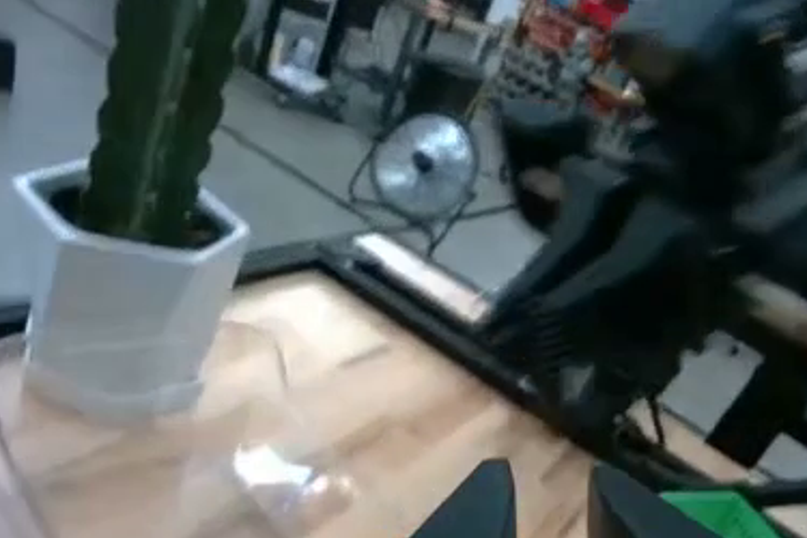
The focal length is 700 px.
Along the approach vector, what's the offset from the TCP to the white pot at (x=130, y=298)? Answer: Around 34 centimeters to go.
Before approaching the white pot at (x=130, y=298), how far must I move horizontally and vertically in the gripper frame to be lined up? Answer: Move the gripper 25 centimeters left and 5 centimeters down.
